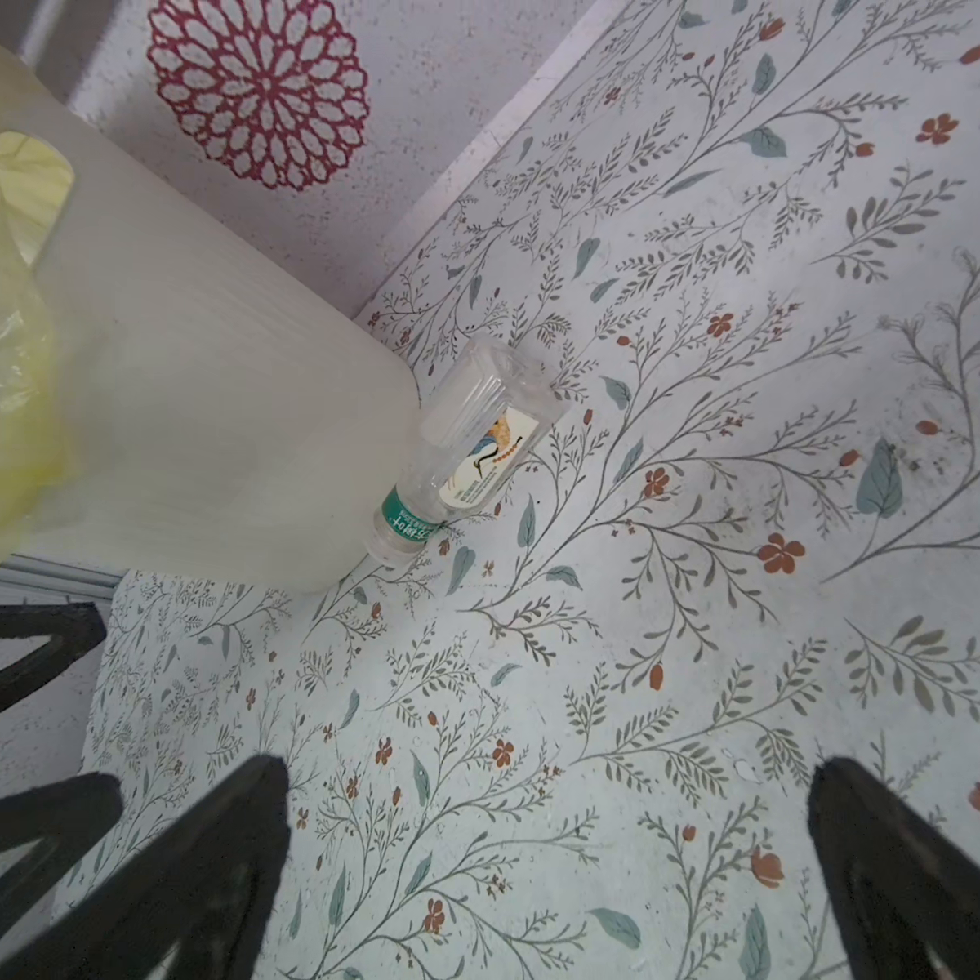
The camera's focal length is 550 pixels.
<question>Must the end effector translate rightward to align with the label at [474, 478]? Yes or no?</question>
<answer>no</answer>
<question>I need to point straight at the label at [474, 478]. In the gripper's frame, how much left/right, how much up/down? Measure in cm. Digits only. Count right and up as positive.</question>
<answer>-4.7, -6.7</answer>
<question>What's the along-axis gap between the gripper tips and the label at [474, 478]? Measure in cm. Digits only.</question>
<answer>24.4</answer>
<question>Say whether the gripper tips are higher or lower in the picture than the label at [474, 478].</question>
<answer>lower</answer>
